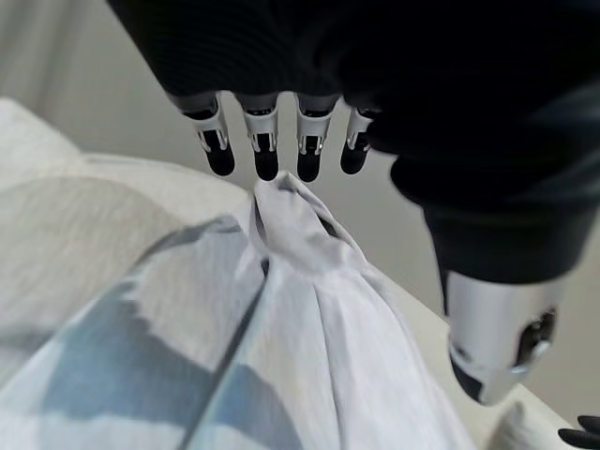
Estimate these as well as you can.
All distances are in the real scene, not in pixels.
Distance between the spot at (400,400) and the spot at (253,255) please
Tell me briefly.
Straight line: 86 mm.
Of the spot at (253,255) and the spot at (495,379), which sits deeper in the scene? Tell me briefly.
the spot at (253,255)
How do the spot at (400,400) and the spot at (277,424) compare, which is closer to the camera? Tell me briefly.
The spot at (277,424) is in front.
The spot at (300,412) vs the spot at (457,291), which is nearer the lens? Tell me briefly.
the spot at (457,291)
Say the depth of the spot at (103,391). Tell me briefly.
Looks like 72 mm.
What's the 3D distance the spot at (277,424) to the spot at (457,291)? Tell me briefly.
About 56 mm apart.
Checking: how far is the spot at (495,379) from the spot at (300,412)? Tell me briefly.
Around 52 mm.
